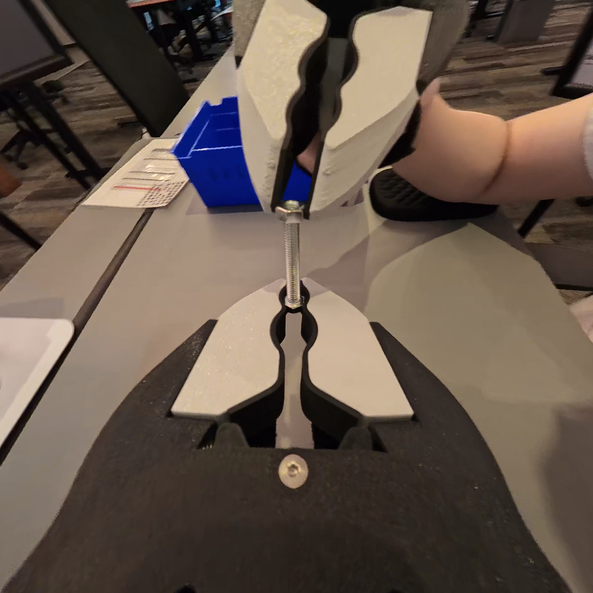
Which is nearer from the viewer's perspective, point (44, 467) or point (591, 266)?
point (44, 467)

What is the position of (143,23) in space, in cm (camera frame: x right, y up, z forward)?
(-202.6, 362.9, 330.1)

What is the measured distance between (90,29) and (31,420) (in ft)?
3.82

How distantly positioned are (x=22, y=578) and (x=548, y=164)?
0.42m

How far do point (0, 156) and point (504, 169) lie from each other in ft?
14.00

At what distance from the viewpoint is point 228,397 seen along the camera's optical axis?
0.07 m

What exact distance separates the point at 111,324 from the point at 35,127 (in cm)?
182.6

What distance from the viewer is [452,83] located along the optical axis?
8.046 ft

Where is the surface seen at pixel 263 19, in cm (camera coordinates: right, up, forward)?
(-1.3, 10.6, 9.6)

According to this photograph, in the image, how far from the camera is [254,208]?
1.434 ft

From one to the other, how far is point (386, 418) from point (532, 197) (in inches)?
14.76

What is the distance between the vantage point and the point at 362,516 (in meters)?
0.04

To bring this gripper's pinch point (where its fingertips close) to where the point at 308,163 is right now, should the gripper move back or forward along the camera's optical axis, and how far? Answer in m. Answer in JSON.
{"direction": "forward", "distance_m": 0.034}

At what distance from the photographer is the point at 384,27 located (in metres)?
0.09

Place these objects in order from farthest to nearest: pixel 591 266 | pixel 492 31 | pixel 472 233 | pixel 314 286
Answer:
pixel 492 31 → pixel 591 266 → pixel 472 233 → pixel 314 286

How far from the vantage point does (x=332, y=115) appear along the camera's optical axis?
123 mm

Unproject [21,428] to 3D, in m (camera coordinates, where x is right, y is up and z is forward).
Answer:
(-0.288, -0.138, 0.261)

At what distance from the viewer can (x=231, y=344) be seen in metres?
0.08

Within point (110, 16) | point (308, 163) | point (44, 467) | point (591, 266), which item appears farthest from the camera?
point (110, 16)

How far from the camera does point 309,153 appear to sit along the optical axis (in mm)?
168

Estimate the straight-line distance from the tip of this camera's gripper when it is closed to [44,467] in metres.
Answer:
0.30

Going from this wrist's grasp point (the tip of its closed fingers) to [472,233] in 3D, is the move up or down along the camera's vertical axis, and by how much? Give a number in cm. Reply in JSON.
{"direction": "up", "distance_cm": 8.1}

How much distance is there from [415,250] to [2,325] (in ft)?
1.87

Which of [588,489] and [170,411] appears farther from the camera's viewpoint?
[588,489]

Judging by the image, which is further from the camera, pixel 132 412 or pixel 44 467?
pixel 44 467

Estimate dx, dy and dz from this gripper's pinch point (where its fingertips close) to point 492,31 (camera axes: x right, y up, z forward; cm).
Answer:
(253.2, 341.3, 306.9)

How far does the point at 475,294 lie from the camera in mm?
294
